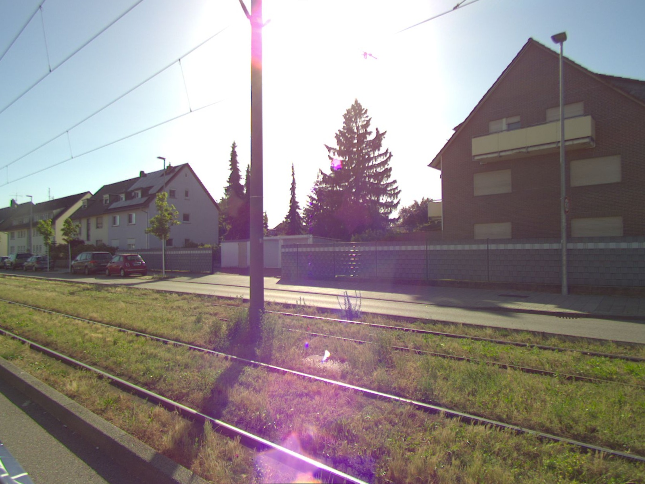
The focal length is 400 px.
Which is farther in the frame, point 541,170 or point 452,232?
point 452,232

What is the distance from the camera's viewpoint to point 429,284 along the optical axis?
17277mm

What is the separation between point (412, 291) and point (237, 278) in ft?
41.9

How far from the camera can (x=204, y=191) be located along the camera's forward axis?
4902cm

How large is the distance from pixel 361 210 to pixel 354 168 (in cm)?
511

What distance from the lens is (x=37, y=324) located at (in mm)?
8277

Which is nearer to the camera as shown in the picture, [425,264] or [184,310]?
[184,310]

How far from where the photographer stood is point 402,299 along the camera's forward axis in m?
14.4

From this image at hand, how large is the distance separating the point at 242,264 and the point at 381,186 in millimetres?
21065

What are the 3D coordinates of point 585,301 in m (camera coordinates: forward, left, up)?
(12.88, -8.18, -1.79)

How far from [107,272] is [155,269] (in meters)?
4.21

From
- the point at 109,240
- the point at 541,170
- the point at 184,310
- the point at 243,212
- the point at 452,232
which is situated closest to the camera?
the point at 184,310

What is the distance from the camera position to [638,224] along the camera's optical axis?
1806cm

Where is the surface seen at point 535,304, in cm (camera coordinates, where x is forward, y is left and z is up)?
(1262, -652, -185)

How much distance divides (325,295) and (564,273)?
8512 millimetres

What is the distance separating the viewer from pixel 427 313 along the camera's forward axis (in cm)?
1098

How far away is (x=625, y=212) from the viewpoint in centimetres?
1834

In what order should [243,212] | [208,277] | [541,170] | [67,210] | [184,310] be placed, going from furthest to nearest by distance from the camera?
1. [67,210]
2. [243,212]
3. [208,277]
4. [541,170]
5. [184,310]

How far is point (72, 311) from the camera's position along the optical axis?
400 inches

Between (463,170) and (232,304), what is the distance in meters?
16.6

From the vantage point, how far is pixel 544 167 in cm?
2048

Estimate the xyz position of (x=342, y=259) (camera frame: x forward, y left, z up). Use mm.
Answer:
(20329, -992, -864)

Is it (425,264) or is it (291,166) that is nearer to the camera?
(425,264)
